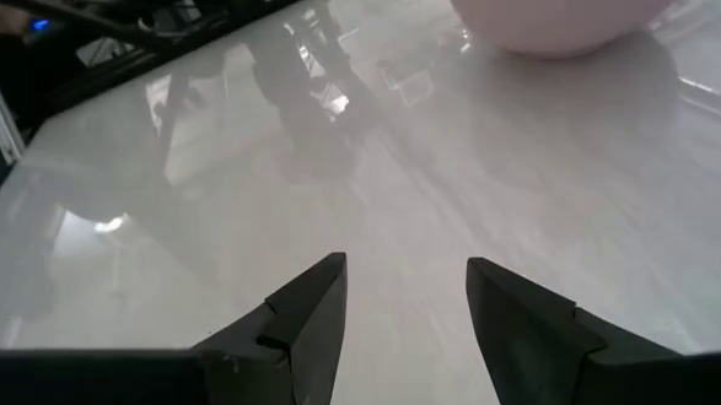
how much deeper in the frame is the spot at pixel <227, 154> than the spot at pixel <663, 250>
Answer: Approx. 18 centimetres
Measured from the camera, is the spot at pixel <413, 68> farther than the spot at pixel <615, 6>? True or false?
Answer: True
Are the camera and the spot at pixel <471, 331> separated by more than 30 centimetres? True or false?
Answer: False
Give the depth of the spot at pixel <663, 334> relative to the camera.
Answer: Approx. 16 centimetres
Say the depth of the spot at pixel <670, 131>.
Answer: Approx. 22 centimetres
